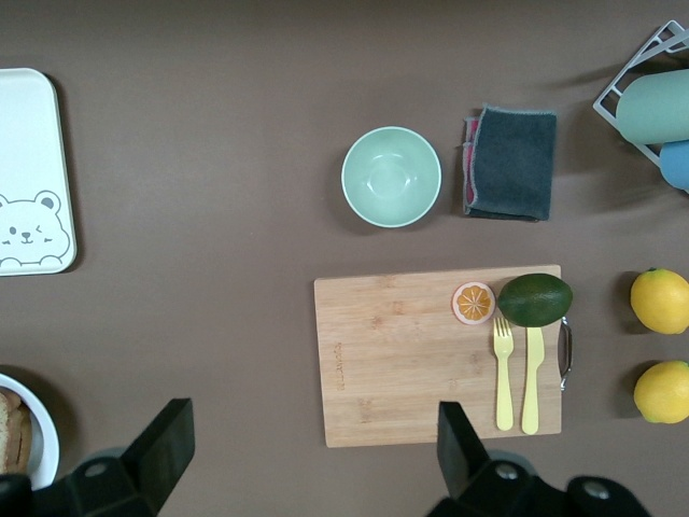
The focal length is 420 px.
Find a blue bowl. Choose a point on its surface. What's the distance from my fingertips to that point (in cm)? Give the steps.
Where the fingertips would meet: at (319, 412), depth ≈ 16.4 cm
Blue bowl: at (391, 167), depth ≈ 53.8 cm
Forward = object depth − fingertip depth = 53.8 − 16.4 = 37.4 cm
Right of the fingertips ≈ 6.8 cm
Down from the fingertips ≈ -18.0 cm
Straight-line distance = √(forward² + right² + down²) = √(37.4² + 6.8² + (-18.0)²) = 42.1 cm
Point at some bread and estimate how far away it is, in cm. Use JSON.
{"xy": [17, 415], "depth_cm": 56.3}
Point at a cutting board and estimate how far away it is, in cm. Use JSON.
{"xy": [395, 350], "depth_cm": 56.5}
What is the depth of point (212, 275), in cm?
57.2
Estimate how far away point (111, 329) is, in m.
0.58
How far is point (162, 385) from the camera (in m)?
0.59
